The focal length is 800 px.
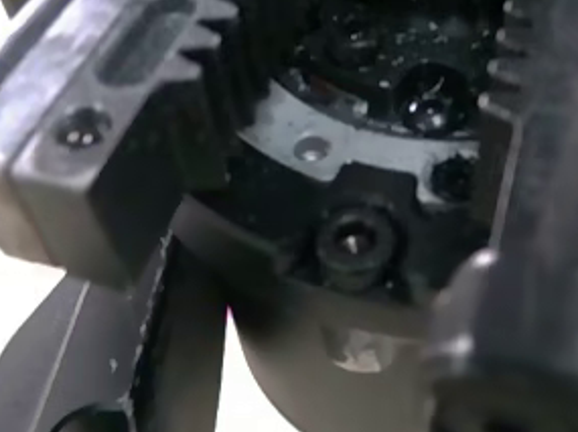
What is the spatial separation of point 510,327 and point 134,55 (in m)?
0.034

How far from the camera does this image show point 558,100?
0.186ft

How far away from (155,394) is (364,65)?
0.033 m

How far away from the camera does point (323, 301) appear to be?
2.48 inches

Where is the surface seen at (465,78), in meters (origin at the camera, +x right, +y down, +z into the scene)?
(0.015, -0.012, 0.068)

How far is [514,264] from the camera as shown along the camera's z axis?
51 mm

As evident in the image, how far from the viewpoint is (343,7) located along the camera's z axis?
72 millimetres

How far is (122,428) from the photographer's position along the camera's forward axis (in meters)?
0.066

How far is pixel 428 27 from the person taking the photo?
0.071 m

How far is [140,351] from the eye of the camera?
0.225 feet

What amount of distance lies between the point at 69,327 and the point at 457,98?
0.039m

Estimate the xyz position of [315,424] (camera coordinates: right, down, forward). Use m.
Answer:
(0.003, 0.022, 0.090)

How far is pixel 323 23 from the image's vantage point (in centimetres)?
7.1

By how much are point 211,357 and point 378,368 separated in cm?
1.8

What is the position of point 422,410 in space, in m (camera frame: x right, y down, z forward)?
(0.009, 0.013, 0.057)

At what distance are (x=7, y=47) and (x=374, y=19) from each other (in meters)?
0.031

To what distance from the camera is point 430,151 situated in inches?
2.48
